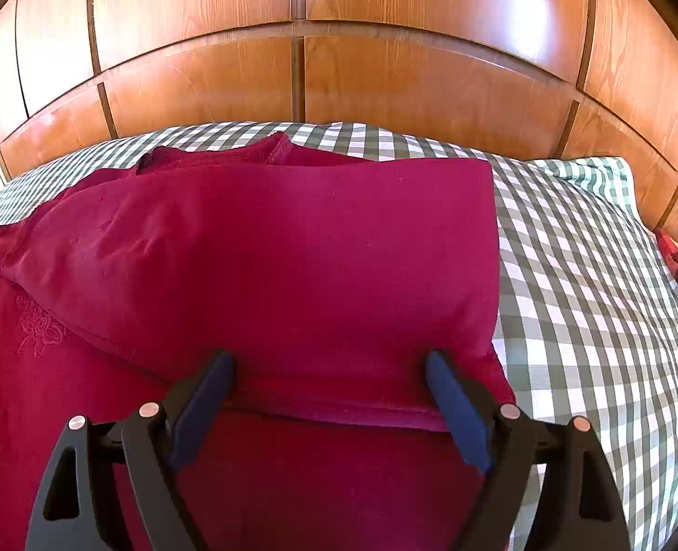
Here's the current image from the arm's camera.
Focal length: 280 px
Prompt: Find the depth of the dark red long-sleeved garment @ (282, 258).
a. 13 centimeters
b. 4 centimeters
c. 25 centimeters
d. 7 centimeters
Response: a

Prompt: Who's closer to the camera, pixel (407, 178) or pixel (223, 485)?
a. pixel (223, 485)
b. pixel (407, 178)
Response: a

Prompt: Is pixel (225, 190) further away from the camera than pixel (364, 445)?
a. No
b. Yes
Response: b

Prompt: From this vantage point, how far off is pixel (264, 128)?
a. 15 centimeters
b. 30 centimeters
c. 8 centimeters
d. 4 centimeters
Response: b

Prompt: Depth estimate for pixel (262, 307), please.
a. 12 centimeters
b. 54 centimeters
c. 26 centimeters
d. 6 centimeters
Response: a

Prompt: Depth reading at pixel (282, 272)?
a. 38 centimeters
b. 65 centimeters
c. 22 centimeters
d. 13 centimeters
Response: d

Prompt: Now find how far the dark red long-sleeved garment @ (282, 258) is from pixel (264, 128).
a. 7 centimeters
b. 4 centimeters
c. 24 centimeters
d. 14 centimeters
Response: c

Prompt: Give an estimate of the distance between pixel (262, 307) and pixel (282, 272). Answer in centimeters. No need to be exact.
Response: 2 centimeters

